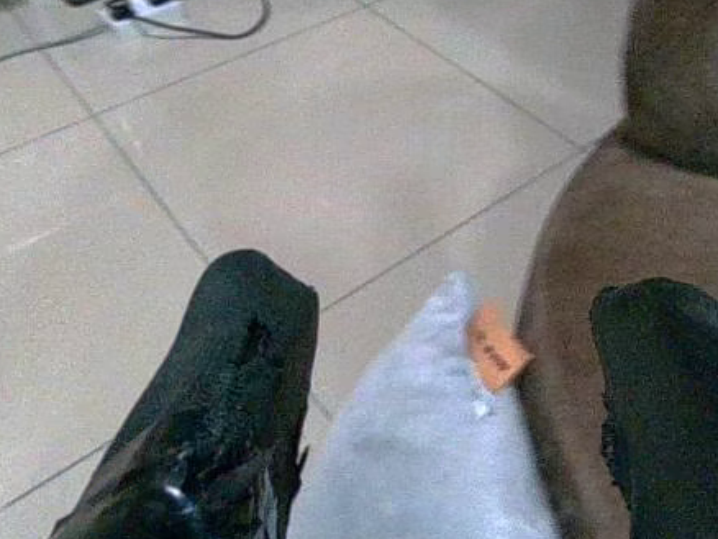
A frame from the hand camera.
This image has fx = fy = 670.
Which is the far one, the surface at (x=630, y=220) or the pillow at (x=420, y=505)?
the surface at (x=630, y=220)
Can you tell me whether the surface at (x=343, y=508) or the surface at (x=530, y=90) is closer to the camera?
the surface at (x=343, y=508)
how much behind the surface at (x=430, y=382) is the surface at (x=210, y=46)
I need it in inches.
32.2 in
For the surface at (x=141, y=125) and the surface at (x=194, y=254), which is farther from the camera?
the surface at (x=141, y=125)
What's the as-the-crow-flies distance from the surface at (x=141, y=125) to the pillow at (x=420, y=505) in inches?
34.8 in
